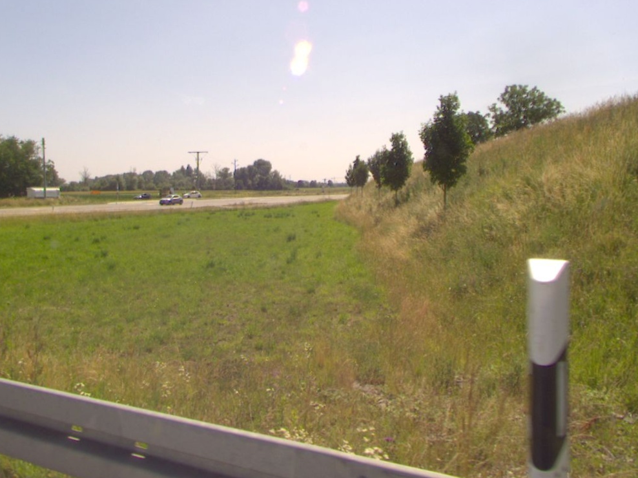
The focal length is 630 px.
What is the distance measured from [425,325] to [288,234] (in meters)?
30.7

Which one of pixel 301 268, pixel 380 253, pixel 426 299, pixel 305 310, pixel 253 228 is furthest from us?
pixel 253 228

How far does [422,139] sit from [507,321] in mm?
15363

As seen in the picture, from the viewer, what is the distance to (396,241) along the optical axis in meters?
28.4

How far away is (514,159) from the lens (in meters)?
29.9

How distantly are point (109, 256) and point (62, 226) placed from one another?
82.8 feet

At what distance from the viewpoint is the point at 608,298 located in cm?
1277

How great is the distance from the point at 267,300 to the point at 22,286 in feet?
30.2

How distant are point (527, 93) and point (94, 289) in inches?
2306

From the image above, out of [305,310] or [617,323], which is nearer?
[617,323]

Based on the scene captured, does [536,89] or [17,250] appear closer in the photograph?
[17,250]

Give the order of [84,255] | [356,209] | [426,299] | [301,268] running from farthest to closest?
[356,209]
[84,255]
[301,268]
[426,299]

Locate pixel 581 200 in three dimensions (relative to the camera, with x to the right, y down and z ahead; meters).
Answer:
(6.63, -0.96, 16.99)

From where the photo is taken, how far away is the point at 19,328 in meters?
15.7

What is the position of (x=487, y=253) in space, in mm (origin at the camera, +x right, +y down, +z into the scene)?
(4530, 347, 17904)

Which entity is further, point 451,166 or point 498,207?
point 451,166

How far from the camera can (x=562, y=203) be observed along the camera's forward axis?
1767cm

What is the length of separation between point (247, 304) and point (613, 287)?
10258 mm

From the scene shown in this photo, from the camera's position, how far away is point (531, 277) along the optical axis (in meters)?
15.6

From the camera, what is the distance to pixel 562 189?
682 inches

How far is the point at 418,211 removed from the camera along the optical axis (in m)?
33.1

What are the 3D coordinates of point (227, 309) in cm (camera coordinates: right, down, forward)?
(-275, 203, 1888)

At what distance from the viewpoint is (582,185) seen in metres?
17.7
